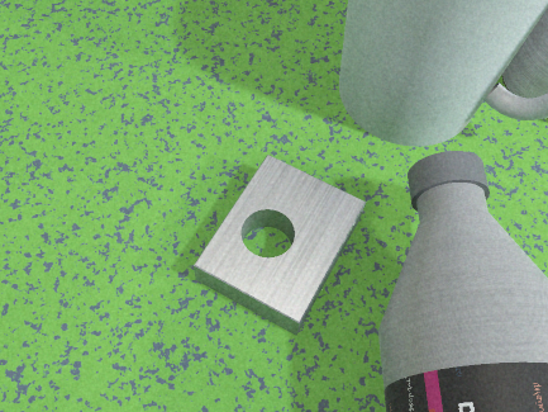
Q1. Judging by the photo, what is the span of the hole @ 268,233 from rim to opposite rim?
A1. 2 centimetres.

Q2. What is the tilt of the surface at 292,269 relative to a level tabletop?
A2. 0 degrees.

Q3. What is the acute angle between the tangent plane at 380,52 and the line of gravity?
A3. 4 degrees.

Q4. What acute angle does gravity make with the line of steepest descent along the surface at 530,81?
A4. 0 degrees.

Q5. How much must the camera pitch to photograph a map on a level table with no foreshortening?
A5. 29 degrees.

